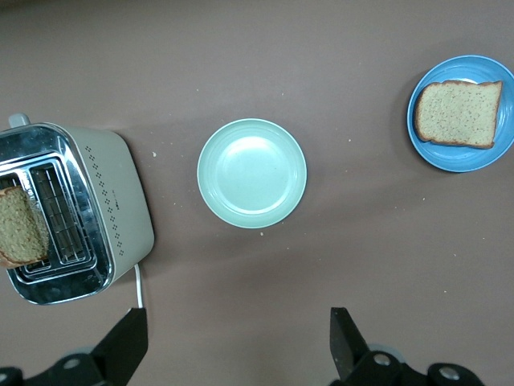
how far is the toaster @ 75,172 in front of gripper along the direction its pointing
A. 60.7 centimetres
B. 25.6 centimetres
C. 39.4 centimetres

B

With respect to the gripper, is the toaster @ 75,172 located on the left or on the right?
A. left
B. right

A

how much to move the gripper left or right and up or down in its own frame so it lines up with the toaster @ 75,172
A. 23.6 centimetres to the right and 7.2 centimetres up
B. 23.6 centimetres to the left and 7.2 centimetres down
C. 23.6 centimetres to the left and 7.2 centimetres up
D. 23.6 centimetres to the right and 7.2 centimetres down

C

